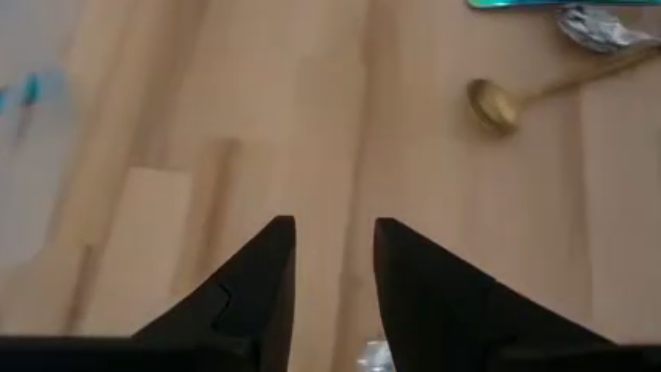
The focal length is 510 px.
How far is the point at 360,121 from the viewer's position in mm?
316

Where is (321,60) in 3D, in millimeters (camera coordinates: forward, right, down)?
(327, -7, -82)

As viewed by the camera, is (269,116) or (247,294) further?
(269,116)

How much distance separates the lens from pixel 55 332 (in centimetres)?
26.3

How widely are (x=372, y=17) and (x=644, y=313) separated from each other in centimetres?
23.8

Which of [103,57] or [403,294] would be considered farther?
[103,57]

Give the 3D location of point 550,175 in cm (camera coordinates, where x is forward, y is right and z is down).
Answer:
(31.4, 13.2, -0.7)

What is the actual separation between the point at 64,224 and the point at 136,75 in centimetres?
10.3

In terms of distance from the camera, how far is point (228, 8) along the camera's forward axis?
33.5 cm

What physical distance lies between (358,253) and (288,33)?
15.2 centimetres

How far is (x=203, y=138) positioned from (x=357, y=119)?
0.313ft

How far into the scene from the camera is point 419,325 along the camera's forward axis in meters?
0.081

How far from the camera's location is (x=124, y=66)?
0.316m

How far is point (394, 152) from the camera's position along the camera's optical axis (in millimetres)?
311

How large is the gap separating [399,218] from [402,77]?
0.094 meters

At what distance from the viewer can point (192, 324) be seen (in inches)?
2.43

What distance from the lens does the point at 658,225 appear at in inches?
12.16

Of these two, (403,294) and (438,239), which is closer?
(403,294)

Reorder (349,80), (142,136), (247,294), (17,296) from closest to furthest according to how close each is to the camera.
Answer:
(247,294), (17,296), (142,136), (349,80)

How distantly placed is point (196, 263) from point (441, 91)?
0.606 ft

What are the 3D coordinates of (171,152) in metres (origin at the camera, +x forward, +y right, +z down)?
(0.300, -0.097, -0.021)

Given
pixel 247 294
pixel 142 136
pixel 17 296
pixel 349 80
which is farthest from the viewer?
pixel 349 80

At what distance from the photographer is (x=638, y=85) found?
33.8 centimetres
